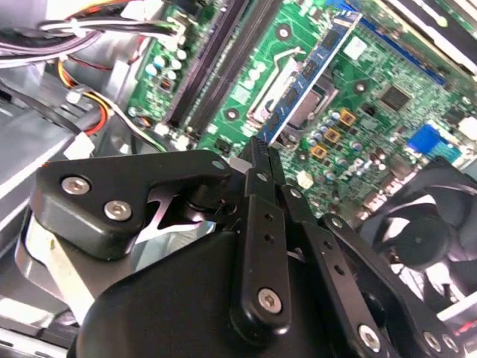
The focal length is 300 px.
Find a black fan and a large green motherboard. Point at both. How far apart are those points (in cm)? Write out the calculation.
Black fan: at (434, 205), depth ≈ 19.8 cm
Large green motherboard: at (386, 108), depth ≈ 24.3 cm
Offset across the image ≈ 7.7 cm
Depth offset = 24.3 - 19.8 = 4.5 cm
Straight-line distance = sqrt(offset across the image^2 + depth offset^2) = sqrt(7.7^2 + 4.5^2) = 8.9 cm
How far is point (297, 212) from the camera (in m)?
0.12
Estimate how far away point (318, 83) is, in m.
0.23
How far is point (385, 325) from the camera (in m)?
0.09
